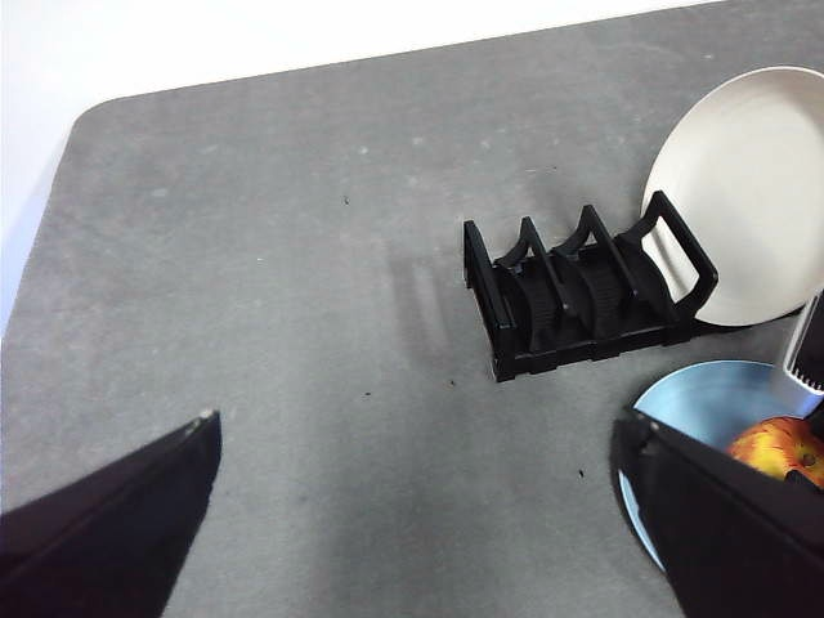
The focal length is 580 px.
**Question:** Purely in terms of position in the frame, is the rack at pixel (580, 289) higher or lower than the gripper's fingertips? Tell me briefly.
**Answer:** In the frame, the rack at pixel (580, 289) appears higher than the gripper's fingertips.

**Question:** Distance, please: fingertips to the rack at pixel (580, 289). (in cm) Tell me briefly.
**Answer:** Around 42 cm, I'd say.

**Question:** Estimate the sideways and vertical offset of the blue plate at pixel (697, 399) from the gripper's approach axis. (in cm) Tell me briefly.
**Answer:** It's 22 cm to the right and 16 cm down.

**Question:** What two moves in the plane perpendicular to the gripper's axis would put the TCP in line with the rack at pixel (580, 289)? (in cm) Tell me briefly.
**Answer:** Go 14 cm to the right and 9 cm down.

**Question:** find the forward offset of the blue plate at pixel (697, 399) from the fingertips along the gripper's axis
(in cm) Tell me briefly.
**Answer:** Close to 30 cm.

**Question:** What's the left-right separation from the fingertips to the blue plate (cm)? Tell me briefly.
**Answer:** From here, 22 cm to the right.

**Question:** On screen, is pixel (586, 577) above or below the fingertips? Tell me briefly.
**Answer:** Pixel (586, 577) appears below the fingertips in the shot.

